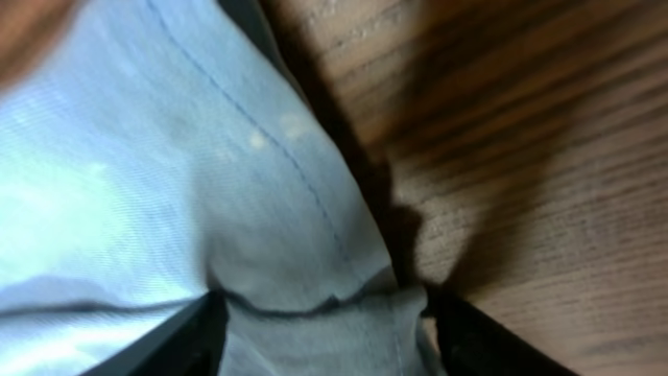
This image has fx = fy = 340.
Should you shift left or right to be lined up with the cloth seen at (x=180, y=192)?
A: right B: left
B
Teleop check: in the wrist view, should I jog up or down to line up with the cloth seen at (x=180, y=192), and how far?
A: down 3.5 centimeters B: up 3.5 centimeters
B
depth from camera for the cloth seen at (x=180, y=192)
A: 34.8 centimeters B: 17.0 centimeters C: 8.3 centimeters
C
